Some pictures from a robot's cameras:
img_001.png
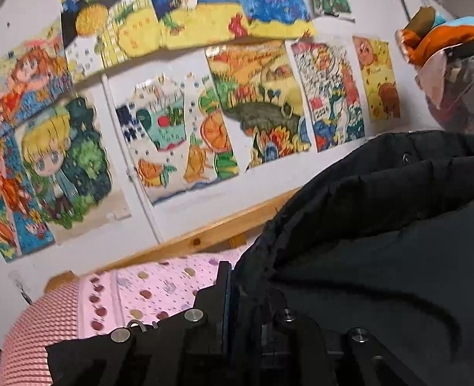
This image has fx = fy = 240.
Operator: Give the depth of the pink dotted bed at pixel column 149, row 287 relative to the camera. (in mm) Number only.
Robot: 358
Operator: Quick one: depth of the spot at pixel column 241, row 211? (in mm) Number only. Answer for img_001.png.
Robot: 647
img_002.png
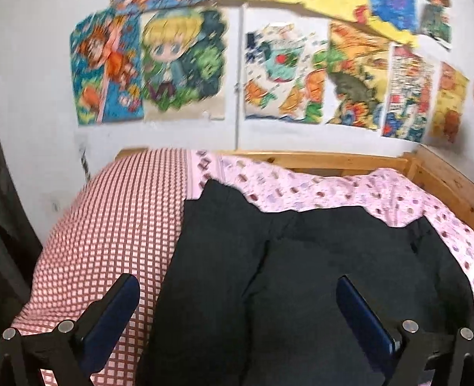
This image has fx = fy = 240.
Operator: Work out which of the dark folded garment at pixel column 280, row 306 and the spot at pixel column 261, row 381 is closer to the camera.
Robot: spot at pixel column 261, row 381
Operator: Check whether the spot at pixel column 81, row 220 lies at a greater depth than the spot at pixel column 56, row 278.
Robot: Yes
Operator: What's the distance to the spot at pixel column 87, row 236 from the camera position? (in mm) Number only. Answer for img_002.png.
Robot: 281
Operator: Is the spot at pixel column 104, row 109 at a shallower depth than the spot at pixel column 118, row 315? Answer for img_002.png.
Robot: No
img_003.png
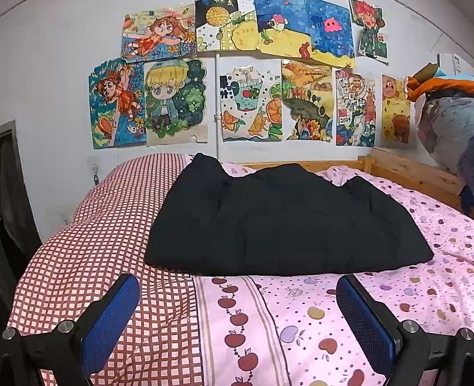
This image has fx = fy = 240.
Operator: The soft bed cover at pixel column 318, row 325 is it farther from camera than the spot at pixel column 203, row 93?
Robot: No
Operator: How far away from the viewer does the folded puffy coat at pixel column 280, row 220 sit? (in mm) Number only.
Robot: 346
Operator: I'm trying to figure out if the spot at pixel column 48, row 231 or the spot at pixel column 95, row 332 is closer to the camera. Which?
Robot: spot at pixel column 95, row 332
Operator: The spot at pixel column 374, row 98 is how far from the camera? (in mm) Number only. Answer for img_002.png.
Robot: 711
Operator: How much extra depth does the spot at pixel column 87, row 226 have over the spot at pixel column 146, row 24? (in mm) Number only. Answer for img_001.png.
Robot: 79
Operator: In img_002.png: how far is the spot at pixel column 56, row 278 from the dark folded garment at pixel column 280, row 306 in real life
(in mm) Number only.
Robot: 278
